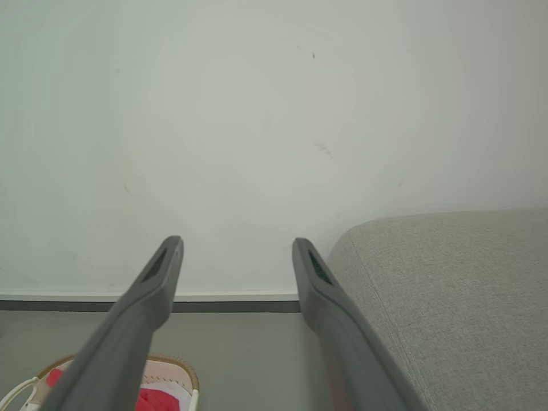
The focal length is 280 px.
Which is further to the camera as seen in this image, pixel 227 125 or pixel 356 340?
pixel 227 125

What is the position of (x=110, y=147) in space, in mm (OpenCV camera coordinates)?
(-347, -124, 561)

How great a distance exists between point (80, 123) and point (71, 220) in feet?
0.796

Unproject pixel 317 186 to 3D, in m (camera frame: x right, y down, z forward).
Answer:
(0.089, -0.039, 0.602)

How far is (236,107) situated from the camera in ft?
1.767

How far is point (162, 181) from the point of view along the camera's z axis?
0.592 meters

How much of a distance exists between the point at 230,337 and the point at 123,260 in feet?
1.121

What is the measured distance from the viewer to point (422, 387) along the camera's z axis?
0.766 feet

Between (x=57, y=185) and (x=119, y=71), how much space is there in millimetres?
306

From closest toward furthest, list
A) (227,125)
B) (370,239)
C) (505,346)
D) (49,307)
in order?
(505,346) < (370,239) < (227,125) < (49,307)

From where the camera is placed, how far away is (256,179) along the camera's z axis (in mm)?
594

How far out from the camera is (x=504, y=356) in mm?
230

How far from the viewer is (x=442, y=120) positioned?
1.818 feet

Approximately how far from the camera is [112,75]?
50.9 centimetres

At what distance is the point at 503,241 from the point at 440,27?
361 mm

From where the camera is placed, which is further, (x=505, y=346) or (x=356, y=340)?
(x=505, y=346)

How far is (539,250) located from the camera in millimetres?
337
